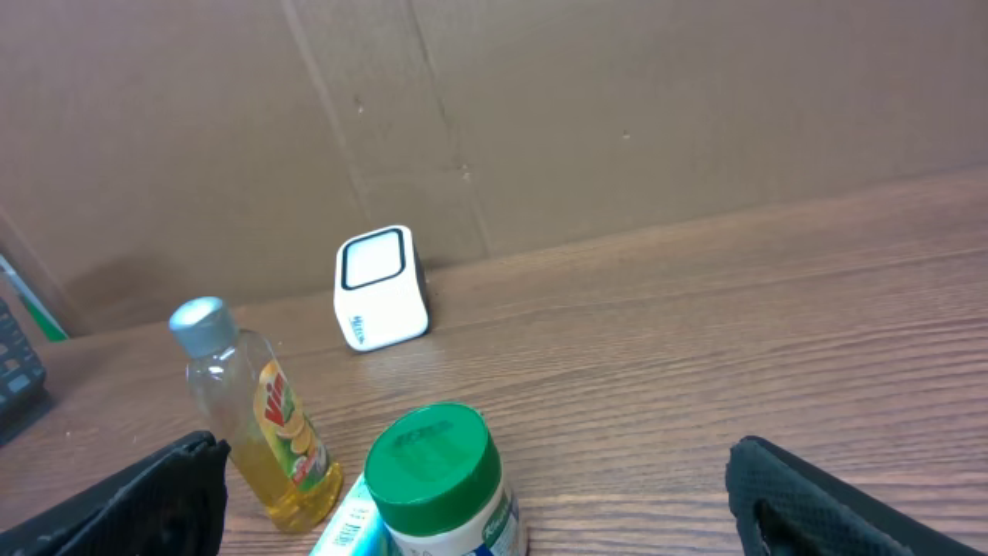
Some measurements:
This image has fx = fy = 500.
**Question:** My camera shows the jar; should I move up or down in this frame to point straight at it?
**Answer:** down

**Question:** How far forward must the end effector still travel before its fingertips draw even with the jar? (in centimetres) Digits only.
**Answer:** 9.6

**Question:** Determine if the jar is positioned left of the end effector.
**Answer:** yes

